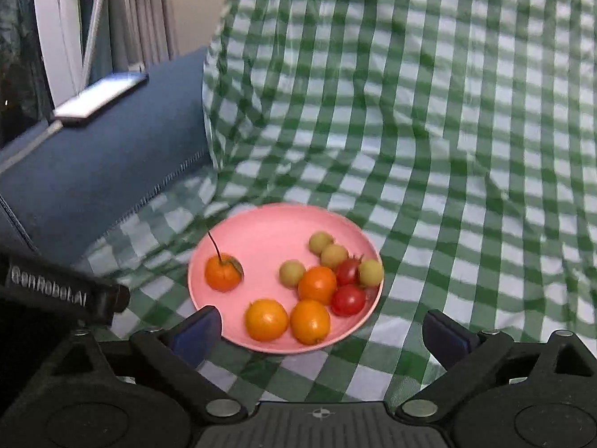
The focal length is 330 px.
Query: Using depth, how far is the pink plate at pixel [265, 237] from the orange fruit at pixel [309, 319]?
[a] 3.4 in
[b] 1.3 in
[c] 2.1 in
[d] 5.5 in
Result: [d] 5.5 in
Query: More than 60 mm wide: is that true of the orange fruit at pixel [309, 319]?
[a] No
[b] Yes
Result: [a] No
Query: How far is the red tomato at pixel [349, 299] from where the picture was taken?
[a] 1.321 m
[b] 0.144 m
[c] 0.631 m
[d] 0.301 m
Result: [d] 0.301 m
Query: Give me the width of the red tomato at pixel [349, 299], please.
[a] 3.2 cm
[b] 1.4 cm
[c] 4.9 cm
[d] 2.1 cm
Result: [a] 3.2 cm
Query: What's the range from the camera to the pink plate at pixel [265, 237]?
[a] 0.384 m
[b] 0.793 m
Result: [a] 0.384 m
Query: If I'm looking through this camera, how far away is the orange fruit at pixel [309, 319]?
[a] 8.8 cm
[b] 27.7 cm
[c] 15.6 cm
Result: [b] 27.7 cm
